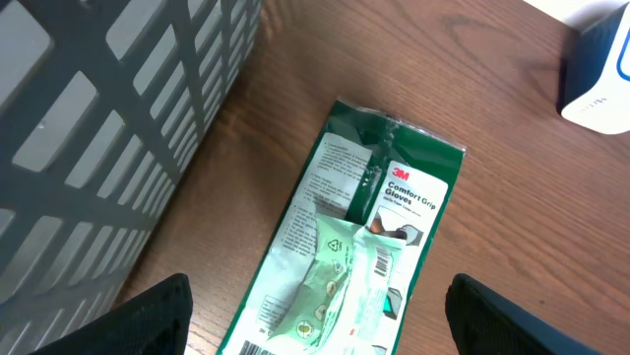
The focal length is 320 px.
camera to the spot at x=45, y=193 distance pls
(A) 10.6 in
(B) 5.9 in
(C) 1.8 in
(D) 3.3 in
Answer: D
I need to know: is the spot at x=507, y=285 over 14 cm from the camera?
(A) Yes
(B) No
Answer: A
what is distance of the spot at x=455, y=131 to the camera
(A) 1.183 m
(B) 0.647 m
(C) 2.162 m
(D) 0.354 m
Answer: D
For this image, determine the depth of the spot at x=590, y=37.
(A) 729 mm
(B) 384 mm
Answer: B
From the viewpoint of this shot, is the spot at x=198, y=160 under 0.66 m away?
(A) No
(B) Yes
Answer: B
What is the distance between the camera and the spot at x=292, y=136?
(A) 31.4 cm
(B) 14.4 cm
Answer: A
